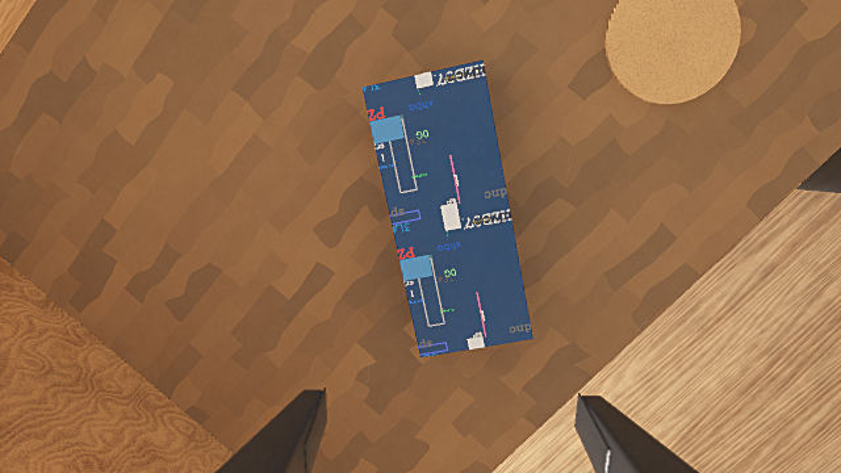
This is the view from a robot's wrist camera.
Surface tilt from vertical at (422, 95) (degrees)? about 90°
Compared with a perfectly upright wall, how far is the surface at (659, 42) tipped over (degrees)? about 90°
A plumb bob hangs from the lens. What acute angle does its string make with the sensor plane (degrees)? about 80°
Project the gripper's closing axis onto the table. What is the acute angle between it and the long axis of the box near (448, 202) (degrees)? about 77°
